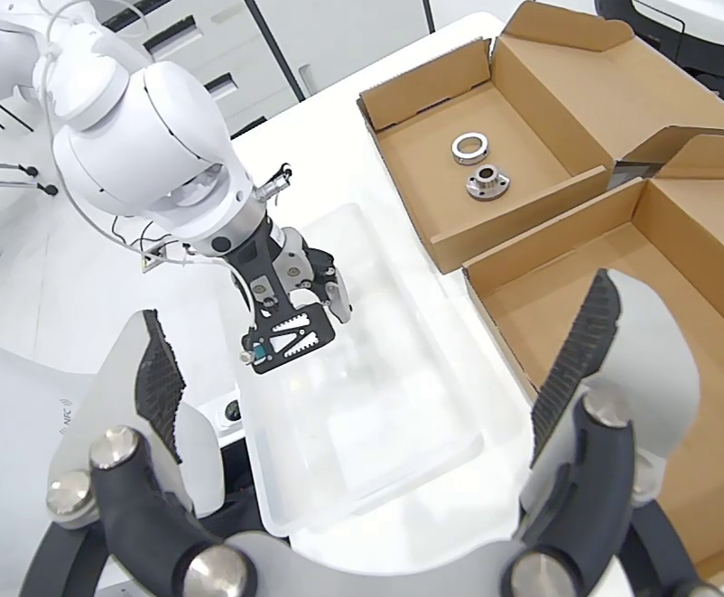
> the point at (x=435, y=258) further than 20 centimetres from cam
Yes
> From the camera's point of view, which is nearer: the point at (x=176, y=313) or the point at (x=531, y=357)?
The point at (x=531, y=357)
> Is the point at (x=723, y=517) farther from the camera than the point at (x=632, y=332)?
Yes
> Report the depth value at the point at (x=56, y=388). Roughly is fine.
Around 43 centimetres
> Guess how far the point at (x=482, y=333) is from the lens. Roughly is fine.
Around 48 centimetres
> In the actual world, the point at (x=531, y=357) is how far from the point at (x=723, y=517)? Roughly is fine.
Around 21 centimetres
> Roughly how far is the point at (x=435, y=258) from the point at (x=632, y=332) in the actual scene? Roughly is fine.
Around 42 centimetres
